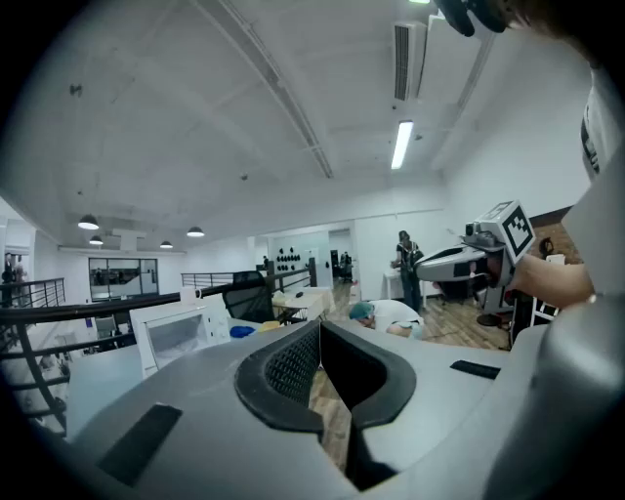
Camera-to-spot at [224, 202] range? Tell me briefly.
It's roughly 4.60 m from the lens.

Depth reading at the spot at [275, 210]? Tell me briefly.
Its depth is about 4.21 m.

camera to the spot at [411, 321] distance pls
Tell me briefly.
1.24 m.

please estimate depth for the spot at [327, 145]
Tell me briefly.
Somewhere near 2.65 m.

